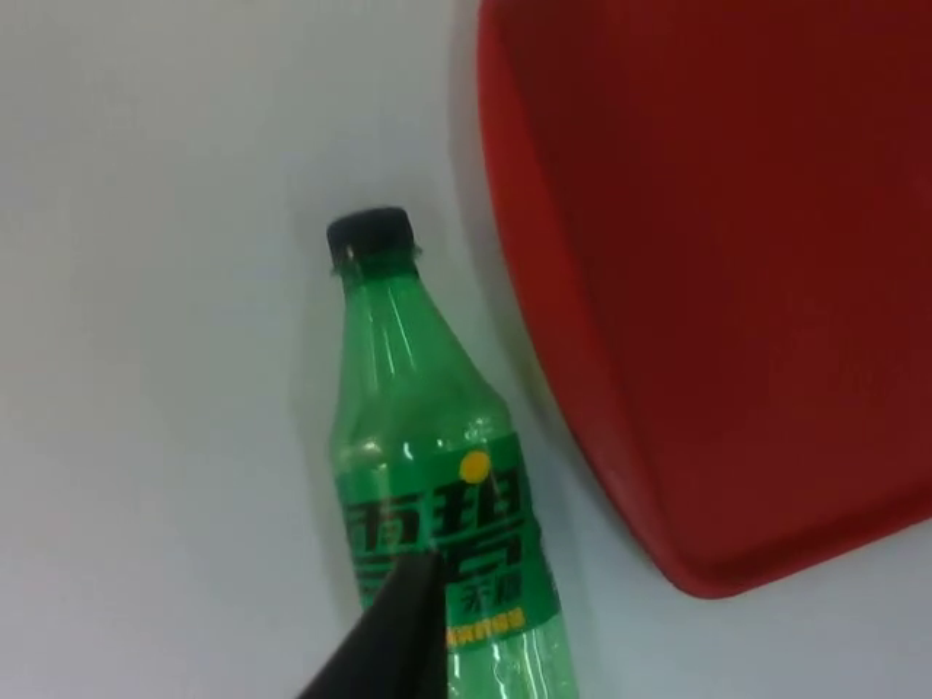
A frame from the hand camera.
Question: From the image, estimate how long the black cap near (373,232) really is. Roughly is fine.
Answer: roughly 1 in

Question: What's the depth to the black cap near (373,232)? Roughly is fine.
Answer: roughly 12 in

